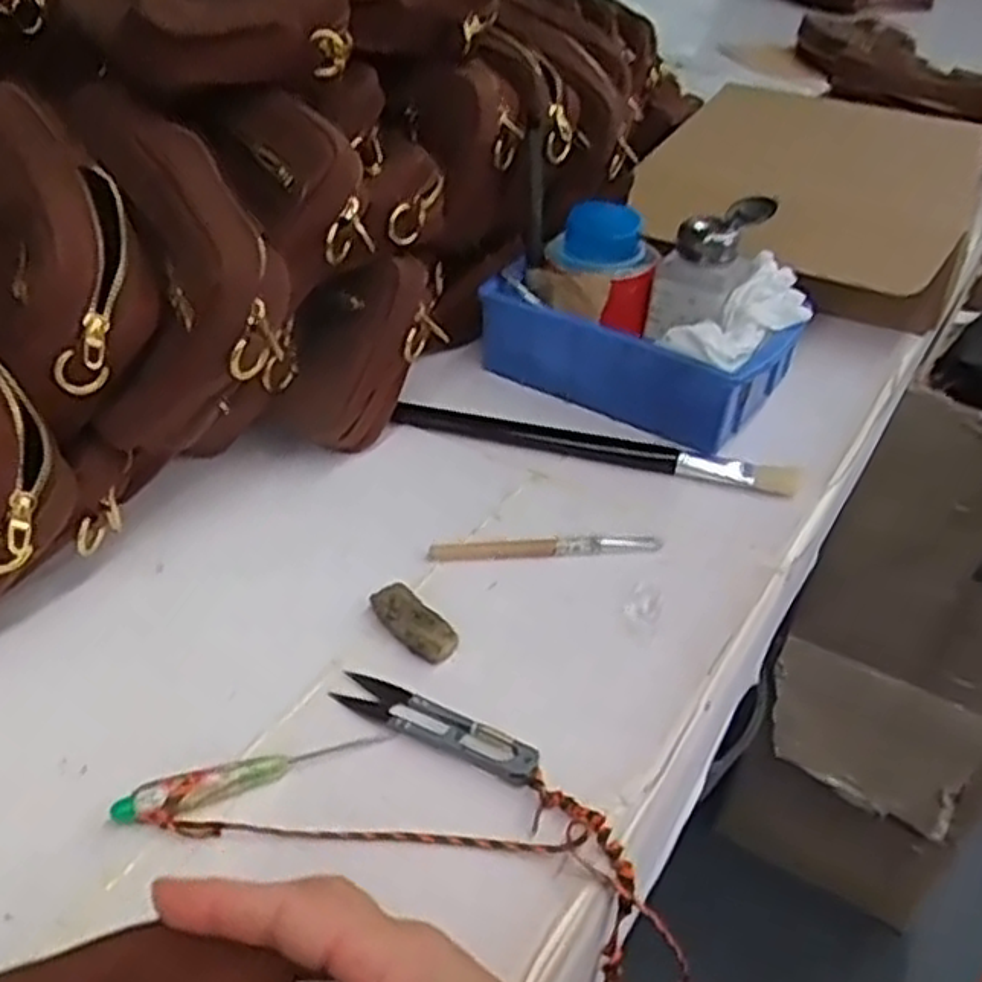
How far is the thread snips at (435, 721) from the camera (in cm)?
43.6
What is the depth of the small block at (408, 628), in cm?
48.4
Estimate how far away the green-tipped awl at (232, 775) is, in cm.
40.9
